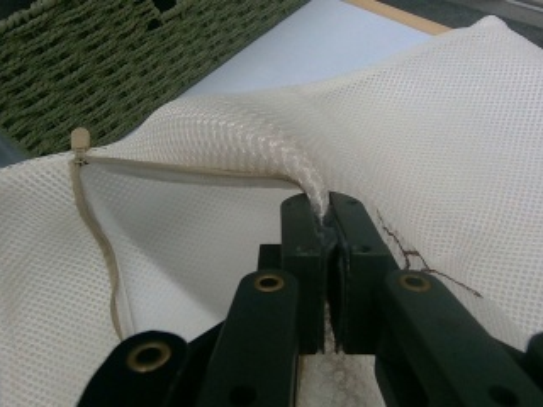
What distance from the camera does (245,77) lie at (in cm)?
35.4

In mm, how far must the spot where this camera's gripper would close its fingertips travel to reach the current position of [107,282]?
186

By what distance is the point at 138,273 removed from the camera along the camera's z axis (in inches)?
9.88

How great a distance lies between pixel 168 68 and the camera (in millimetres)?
324

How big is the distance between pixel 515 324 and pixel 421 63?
223 mm

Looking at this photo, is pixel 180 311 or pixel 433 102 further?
pixel 433 102

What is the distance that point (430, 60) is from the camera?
31.7cm

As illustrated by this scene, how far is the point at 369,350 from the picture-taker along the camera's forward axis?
3.10 inches

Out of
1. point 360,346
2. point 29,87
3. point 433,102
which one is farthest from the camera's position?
point 433,102

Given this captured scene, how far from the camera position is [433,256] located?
235mm

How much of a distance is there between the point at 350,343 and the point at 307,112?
0.808ft

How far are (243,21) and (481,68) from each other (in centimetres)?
21.7

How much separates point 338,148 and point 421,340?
236mm

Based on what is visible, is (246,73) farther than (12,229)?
Yes

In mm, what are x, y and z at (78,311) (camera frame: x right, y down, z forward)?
(-124, 69, 241)

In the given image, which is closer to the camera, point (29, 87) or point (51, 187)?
point (51, 187)

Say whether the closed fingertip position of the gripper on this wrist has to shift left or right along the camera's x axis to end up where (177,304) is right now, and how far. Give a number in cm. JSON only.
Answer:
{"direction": "left", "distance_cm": 7.5}

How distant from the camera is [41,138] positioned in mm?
285

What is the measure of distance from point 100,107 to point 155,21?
0.081 m

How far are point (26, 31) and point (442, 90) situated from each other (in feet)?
1.001

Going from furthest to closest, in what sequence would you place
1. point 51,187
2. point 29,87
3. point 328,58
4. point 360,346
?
1. point 328,58
2. point 29,87
3. point 51,187
4. point 360,346

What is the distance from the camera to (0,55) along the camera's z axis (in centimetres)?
23.9

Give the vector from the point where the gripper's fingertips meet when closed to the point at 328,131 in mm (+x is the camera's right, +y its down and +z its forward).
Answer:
(32, -66, 179)

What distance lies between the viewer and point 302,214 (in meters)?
0.099

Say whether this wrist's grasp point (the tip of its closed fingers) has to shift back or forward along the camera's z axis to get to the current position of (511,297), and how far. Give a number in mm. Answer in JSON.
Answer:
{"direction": "forward", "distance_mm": 104}

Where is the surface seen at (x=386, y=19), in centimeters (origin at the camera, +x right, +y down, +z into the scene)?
(11.8, -18.9, 37.2)

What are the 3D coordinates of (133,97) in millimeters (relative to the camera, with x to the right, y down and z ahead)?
(-117, -90, 317)
